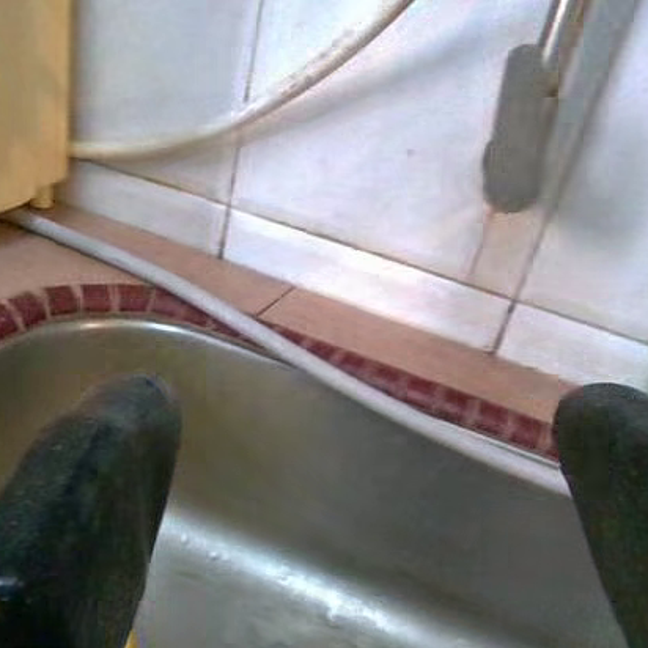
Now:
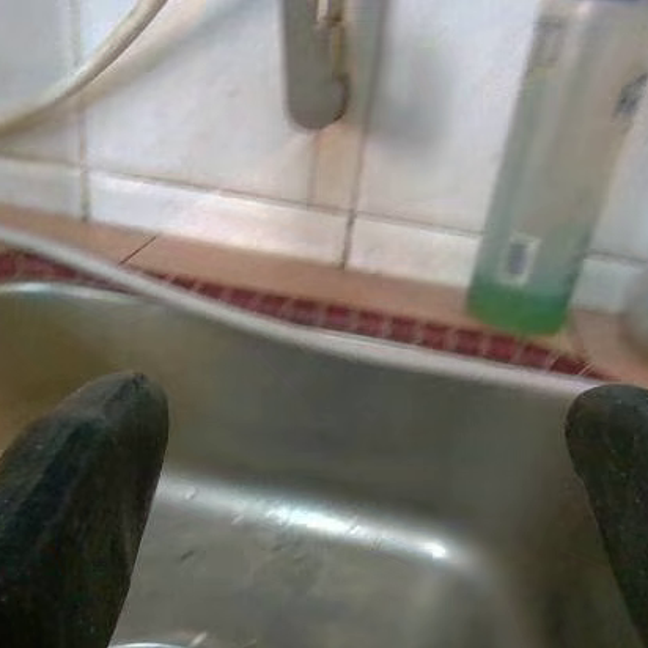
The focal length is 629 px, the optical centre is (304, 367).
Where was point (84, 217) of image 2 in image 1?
[218, 257]
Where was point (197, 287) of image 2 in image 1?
[334, 357]
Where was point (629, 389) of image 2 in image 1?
on the gripper
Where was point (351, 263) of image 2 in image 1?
[502, 354]
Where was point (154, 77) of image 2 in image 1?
[325, 123]
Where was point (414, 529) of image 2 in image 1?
out of view
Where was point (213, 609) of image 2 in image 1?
out of view
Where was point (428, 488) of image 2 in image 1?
[557, 628]
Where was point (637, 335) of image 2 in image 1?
out of view
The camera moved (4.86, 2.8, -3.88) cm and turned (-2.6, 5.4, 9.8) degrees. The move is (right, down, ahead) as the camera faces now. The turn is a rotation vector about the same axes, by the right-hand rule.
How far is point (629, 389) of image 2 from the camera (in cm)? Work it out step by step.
In image 1: it moves with the camera, so can't triangulate
Estimated depth ≈ 9.3 cm
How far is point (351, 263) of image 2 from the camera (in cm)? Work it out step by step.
In image 1: (502, 354)
Lens distortion: small
Without the rotation = (502, 354) rotated by (2.6, -5.4, -9.8) degrees = (432, 298)
Shift in x = 432 − 351 = 81 px
Pixels from centre = 432 − 304 = 128 px
Depth = (focal length × move right − pixels from centre × move ahead) / shift = (629 × 4.86 − 128 × (-3.88)) / 81 = (3056.94 − (-496.64)) / 81 = 3553.58 / 81 = 43.9 cm
